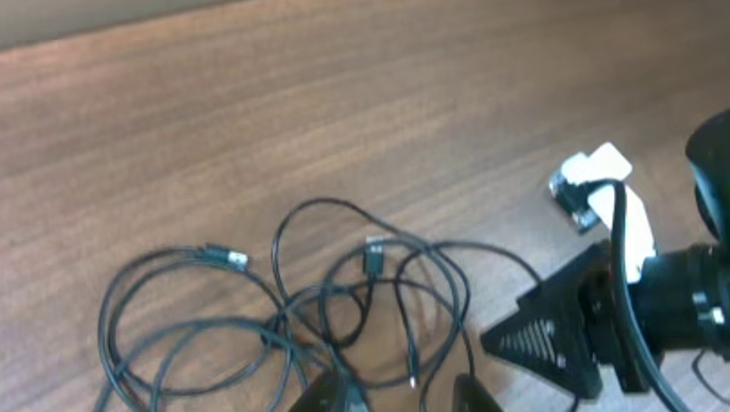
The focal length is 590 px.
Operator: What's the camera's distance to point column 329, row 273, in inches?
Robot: Somewhere near 17.0 inches.
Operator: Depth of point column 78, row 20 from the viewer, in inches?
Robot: About 18.0 inches.
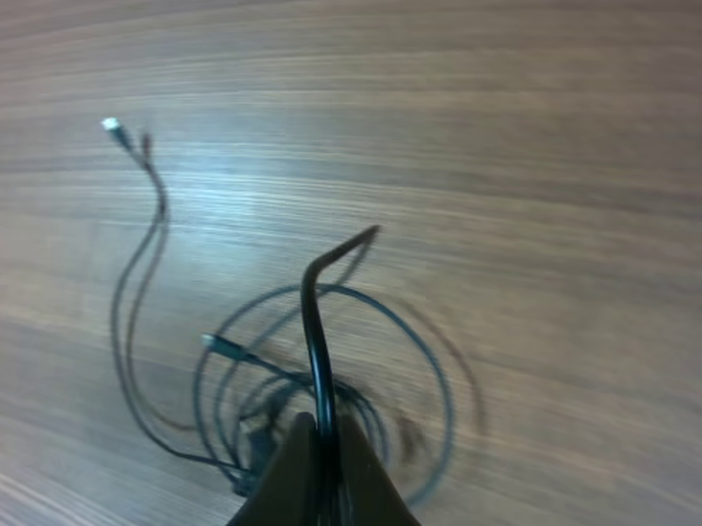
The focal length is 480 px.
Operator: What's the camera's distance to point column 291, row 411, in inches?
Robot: Somewhere near 12.6 inches.
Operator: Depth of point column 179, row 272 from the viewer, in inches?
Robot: About 14.3 inches.
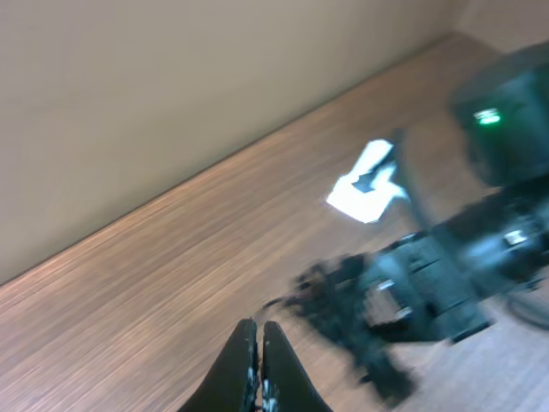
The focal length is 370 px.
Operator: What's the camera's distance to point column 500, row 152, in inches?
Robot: Somewhere near 8.8 inches.
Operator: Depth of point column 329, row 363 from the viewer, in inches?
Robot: About 16.1 inches.
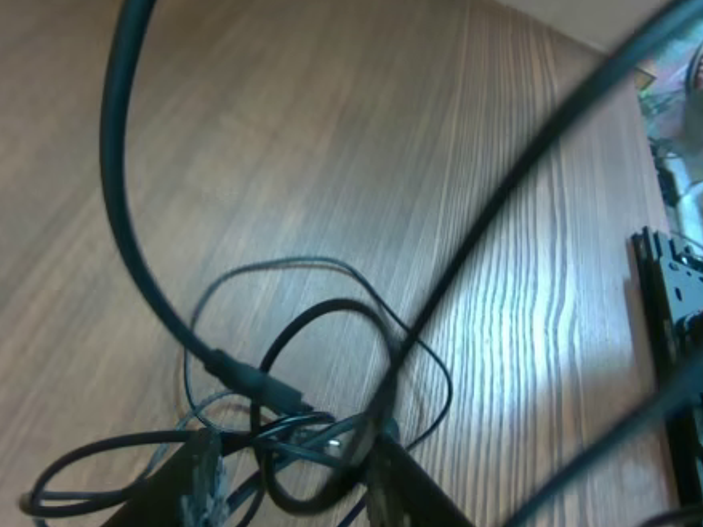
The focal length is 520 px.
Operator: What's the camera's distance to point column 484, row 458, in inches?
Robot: Somewhere near 14.6 inches.
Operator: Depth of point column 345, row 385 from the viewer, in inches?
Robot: About 14.2 inches.
